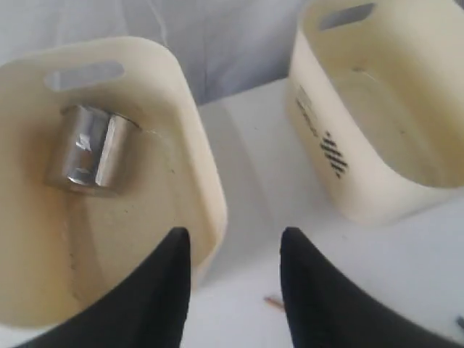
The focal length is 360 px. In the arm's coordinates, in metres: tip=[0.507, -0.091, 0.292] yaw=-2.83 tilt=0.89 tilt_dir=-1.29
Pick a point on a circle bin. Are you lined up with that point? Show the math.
Circle bin: pixel (375, 101)
Going straight down, the gripper lands at: (221, 330)
Gap right in the image: about 0.206 m
Gap up in the image: about 0.284 m
Image right, in the arm's axes = (cos(yaw), sin(yaw)) = (cos(-2.83), sin(-2.83)) = (-0.952, -0.307)
Image up, in the arm's axes = (-sin(yaw), cos(yaw)) = (0.307, -0.952)
Move = gap right * image right + gap up * image up = 0.206 * (-0.952, -0.307) + 0.284 * (0.307, -0.952) = (-0.109, -0.334) m
Target = tip + move = (0.507, -0.091) + (-0.109, -0.334) = (0.398, -0.425) m
Length of the move = sqrt((-0.109)^2 + (-0.334)^2) = 0.351 m
Lined up (within 0.02 m)? 0.351 >= 0.02, so no
